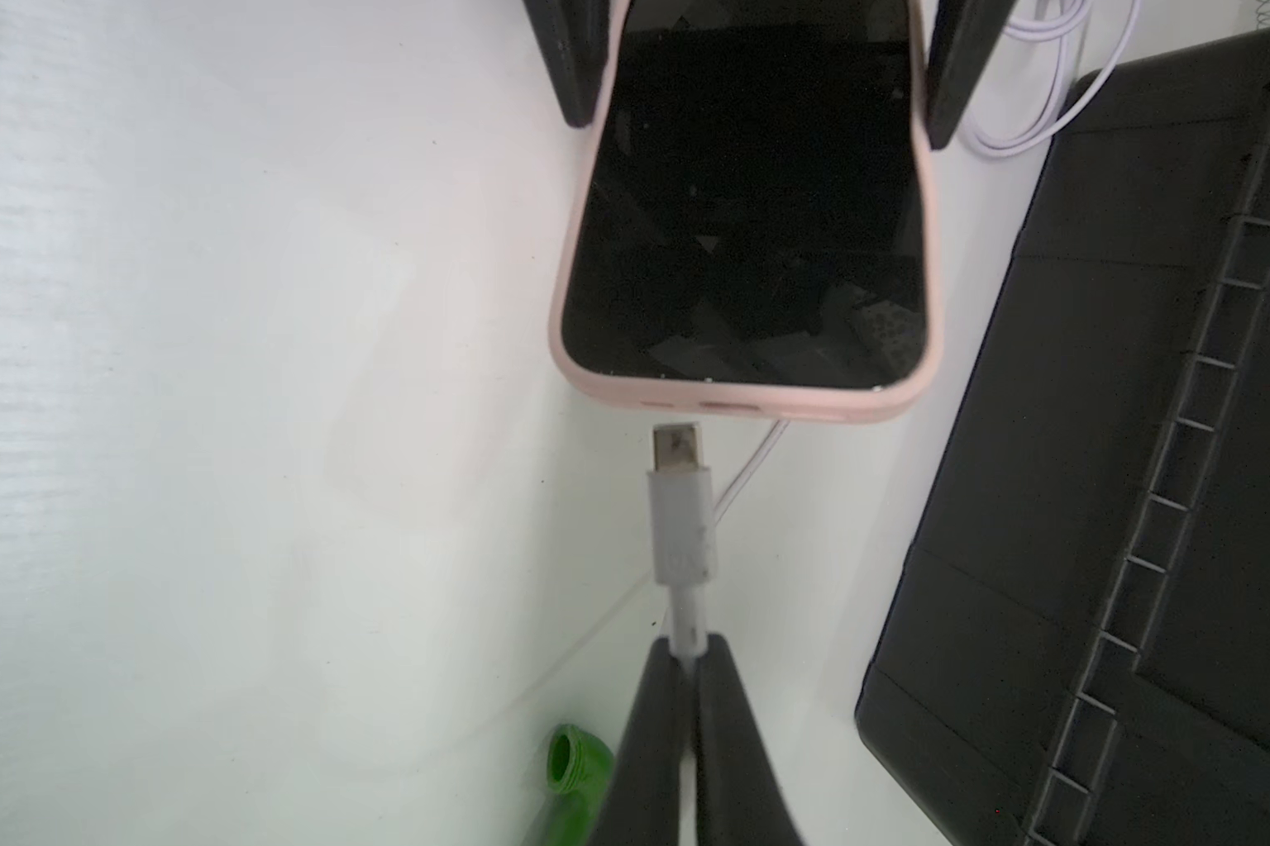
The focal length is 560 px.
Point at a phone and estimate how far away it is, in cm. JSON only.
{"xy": [748, 292], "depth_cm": 10.8}
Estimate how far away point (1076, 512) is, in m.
0.266
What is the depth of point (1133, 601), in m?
0.236
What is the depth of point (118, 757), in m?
0.147
